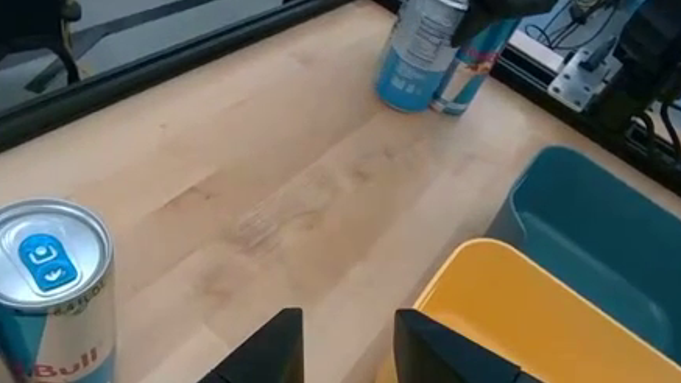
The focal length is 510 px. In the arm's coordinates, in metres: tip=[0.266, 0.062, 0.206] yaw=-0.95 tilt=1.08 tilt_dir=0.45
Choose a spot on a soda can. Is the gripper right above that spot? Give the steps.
Soda can: at (38, 251)
Spot straight below the gripper: below the image
Gap right in the image ≈ -0.094 m
Gap up in the image ≈ 0.068 m
Image right, in the arm's axes = (cos(yaw), sin(yaw)) = (cos(-0.95), sin(-0.95)) = (0.582, -0.813)
Image up, in the arm's axes = (-sin(yaw), cos(yaw)) = (0.813, 0.582)
Move = gap right × image right + gap up × image up = -0.094 × (0.582, -0.813) + 0.068 × (0.813, 0.582) = (0.001, 0.116) m
New position = tip + move = (0.266, 0.062) + (0.001, 0.116) = (0.267, 0.178) m
Distance to move = √(0.001² + 0.116²) = 0.116 m
Lined up (within 0.02 m)? 0.116 ≥ 0.02, so no
